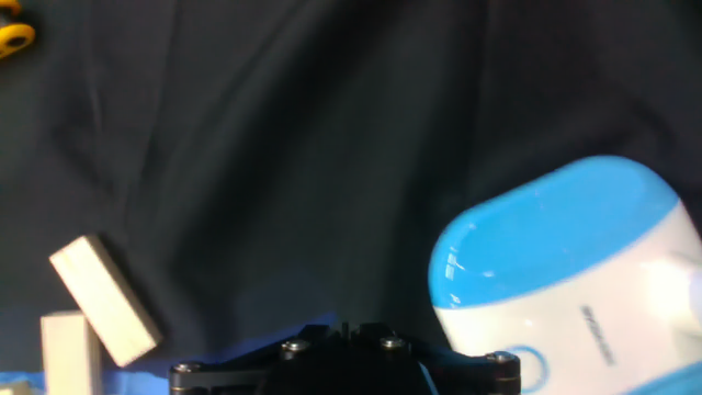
The camera sees the spot at pixel (664, 178) at a depth of 29 cm.
The camera sees the spot at pixel (239, 25) at a depth of 29 cm.
The camera sees the spot at pixel (86, 273) at a depth of 28 cm.
The camera sees the spot at pixel (346, 78) at a depth of 29 cm.
